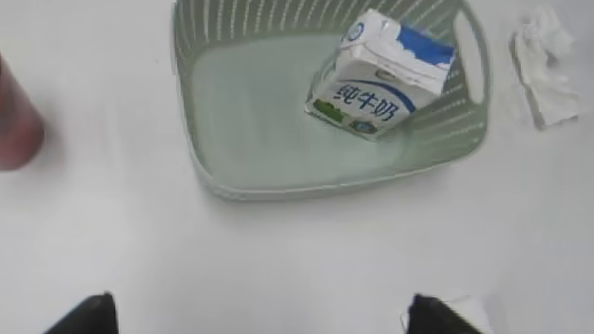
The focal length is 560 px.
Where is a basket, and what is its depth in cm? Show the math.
Pixel: (238, 148)
Opposite edges: (179, 95), (487, 54)
Size in the image = √((487 - 179)² + (95 - 54)²) = 311 px
Physical size ≈ 27.0 cm
Distance from the camera = focal length × physical size / size in the image = 560 × 27.0 / 311 = 48.6 cm
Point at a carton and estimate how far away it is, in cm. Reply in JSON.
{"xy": [378, 76], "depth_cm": 35.9}
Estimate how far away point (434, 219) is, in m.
0.457
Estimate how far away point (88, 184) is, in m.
0.425
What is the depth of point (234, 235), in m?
0.433
